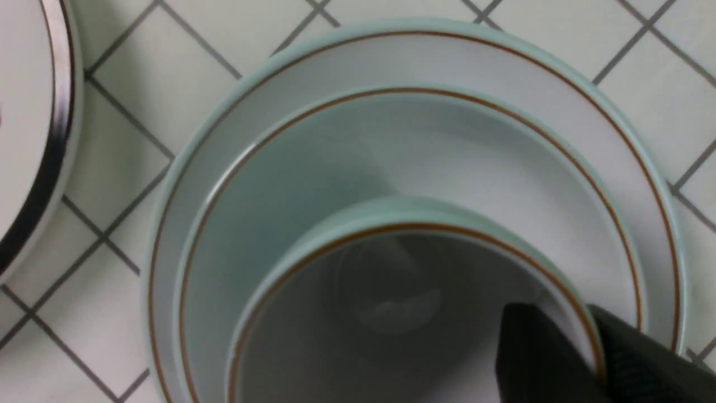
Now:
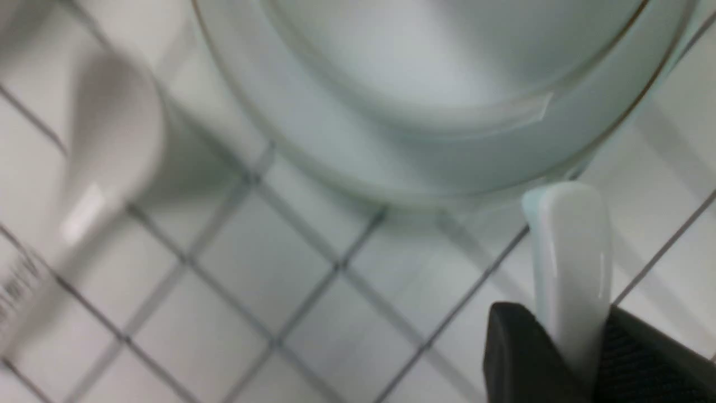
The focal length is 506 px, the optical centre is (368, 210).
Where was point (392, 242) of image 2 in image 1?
out of view
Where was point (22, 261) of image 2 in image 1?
out of view
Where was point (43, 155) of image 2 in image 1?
out of view
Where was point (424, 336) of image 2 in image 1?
out of view
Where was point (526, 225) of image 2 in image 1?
out of view
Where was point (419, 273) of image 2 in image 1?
out of view
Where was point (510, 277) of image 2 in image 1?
out of view
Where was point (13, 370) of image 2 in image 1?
out of view
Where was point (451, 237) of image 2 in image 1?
out of view
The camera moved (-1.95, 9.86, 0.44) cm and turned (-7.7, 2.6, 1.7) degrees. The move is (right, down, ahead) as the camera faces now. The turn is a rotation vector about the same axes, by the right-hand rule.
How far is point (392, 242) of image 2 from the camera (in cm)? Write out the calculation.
Match in image 1: out of view, so can't triangulate
Estimated depth ≈ 19.8 cm
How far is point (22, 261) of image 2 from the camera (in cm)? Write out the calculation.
Match in image 1: out of view, so can't triangulate
Estimated depth ≈ 19.3 cm
